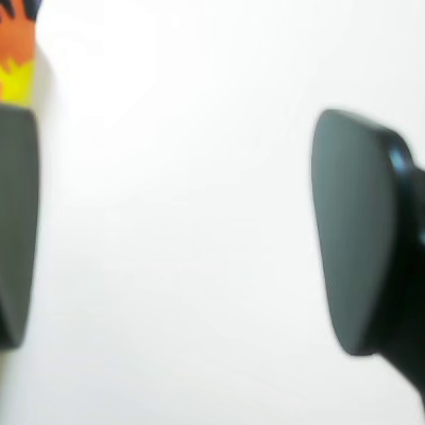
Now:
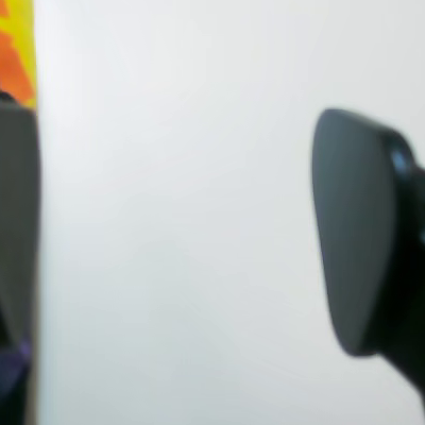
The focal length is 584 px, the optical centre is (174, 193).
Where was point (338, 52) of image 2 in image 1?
[264, 66]
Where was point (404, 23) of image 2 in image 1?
[328, 37]
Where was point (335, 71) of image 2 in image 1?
[261, 84]
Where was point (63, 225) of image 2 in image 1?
out of view
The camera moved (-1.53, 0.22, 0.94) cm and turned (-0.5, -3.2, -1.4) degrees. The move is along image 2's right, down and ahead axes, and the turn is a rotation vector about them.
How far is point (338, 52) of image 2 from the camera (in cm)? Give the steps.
Match in image 1: (264, 66)
Lens distortion: small
Without the rotation = (264, 66) rotated by (0.5, 3.2, 1.4) degrees = (301, 62)
Parallax in x = 301 − 338 = -37 px
Pixels from centre = 301 − 174 = 127 px
Depth = (focal length × move right − pixels from centre × move ahead) / parallax = (584 × (-1.53) − 127 × 0.94) / (-37) = (-893.52 − 119.38) / (-37) = -1012.9 / (-37) = 27.4 cm
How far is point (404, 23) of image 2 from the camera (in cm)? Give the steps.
Match in image 1: (328, 37)
Lens distortion: small
Without the rotation = (328, 37) rotated by (0.5, 3.2, 1.4) degrees = (368, 33)
Parallax in x = 368 − 404 = -36 px
Pixels from centre = 368 − 174 = 194 px
Depth = (focal length × move right − pixels from centre × move ahead) / parallax = (584 × (-1.53) − 194 × 0.94) / (-36) = (-893.52 − 182.36) / (-36) = -1075.88 / (-36) = 29.9 cm
